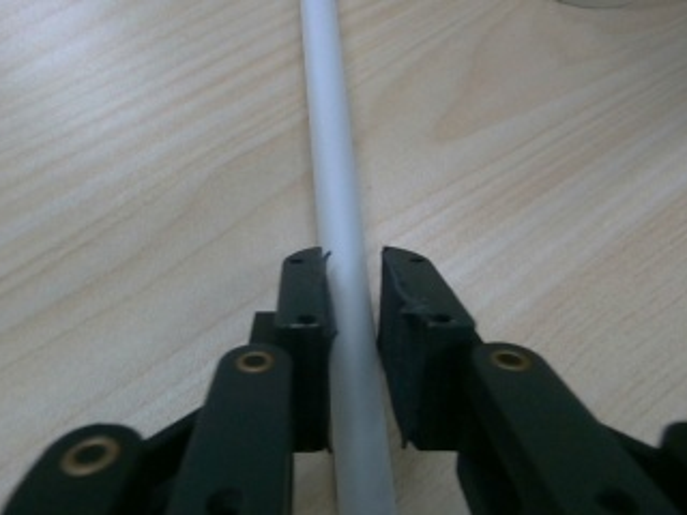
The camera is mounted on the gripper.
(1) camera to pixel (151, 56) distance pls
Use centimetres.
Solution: About 14.9 cm.
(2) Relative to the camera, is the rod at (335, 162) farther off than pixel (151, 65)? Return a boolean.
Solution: False
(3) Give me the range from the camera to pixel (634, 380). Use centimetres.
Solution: About 11.2 cm.
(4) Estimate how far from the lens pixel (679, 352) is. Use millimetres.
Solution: About 116 mm.
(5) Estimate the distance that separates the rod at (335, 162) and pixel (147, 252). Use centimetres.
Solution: About 5.5 cm.
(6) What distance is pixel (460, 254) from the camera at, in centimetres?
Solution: About 12.4 cm.
